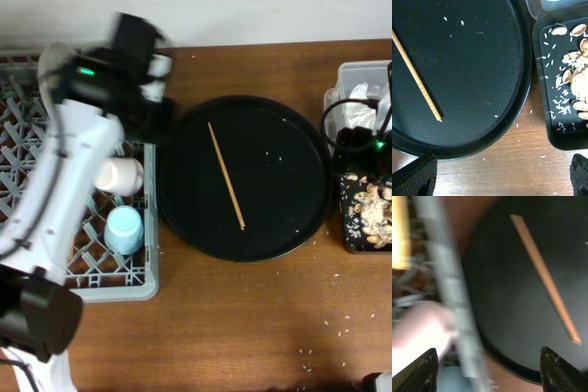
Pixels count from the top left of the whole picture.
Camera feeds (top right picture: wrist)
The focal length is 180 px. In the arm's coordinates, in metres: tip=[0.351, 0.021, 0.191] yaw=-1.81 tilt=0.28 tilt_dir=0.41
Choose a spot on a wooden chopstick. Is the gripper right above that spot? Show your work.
Wooden chopstick: pixel (407, 60)
Where the gripper would land: (523, 96)
Error right in the picture ≈ -0.203 m
Error up in the picture ≈ 0.053 m
Picture right, in the arm's axes = (cos(yaw), sin(yaw)) = (cos(-1.81), sin(-1.81)) = (-0.237, -0.972)
Picture up, in the arm's axes = (-sin(yaw), cos(yaw)) = (0.972, -0.237)
Move = error right × picture right + error up × picture up = -0.203 × (-0.237, -0.972) + 0.053 × (0.972, -0.237) = (0.100, 0.185) m
Target = tip + move = (0.351, 0.021) + (0.100, 0.185) = (0.451, 0.206) m
Length of the move = √(0.100² + 0.185²) = 0.210 m
Lined up (within 0.02 m)? 0.210 ≥ 0.02, so no
